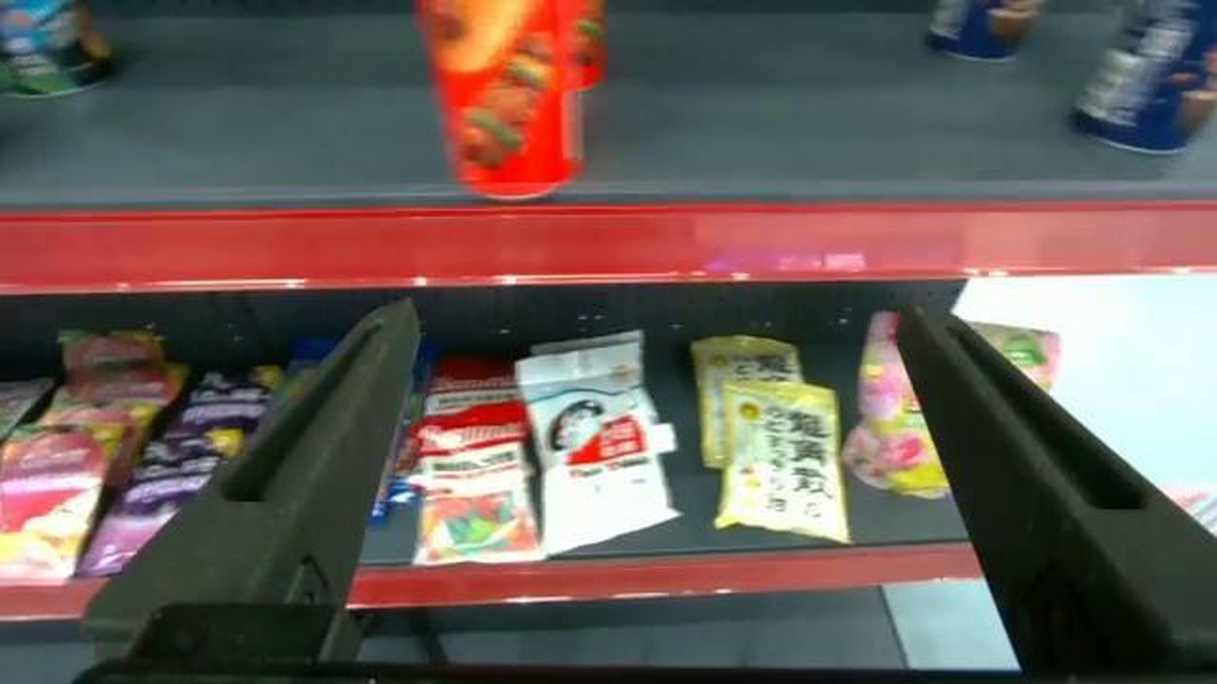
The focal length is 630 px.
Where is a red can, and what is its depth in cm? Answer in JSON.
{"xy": [501, 40], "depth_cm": 26.4}
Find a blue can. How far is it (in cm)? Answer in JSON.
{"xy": [974, 40], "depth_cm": 46.7}
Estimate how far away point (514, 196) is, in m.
0.319
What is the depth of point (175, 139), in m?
0.373
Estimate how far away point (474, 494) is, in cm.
65.5
